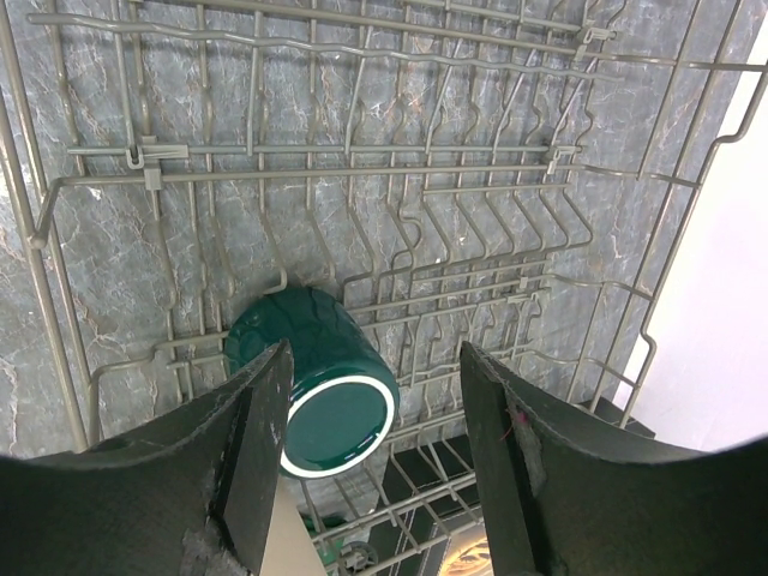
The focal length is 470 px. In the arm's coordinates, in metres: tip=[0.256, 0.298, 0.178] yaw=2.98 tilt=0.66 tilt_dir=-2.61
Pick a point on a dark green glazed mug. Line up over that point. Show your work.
Dark green glazed mug: pixel (345, 396)
Going straight down, the gripper lands at: (233, 217)
Offset right in the picture: about 0.021 m
Offset up in the picture: about -0.076 m
Picture right, in the arm's axes = (cos(yaw), sin(yaw)) = (cos(2.98), sin(2.98)) = (-0.987, 0.161)
Picture up, in the arm's axes = (-sin(yaw), cos(yaw)) = (-0.161, -0.987)
Move = offset right * picture right + offset up * picture up = 0.021 * (-0.987, 0.161) + (-0.076) * (-0.161, -0.987) = (-0.008, 0.078) m
New position = tip + move = (0.256, 0.298) + (-0.008, 0.078) = (0.248, 0.376) m
Length of the move = sqrt((-0.008)^2 + 0.078^2) = 0.078 m
Lined up to begin with (within 0.02 m)? 0.078 >= 0.02, so no
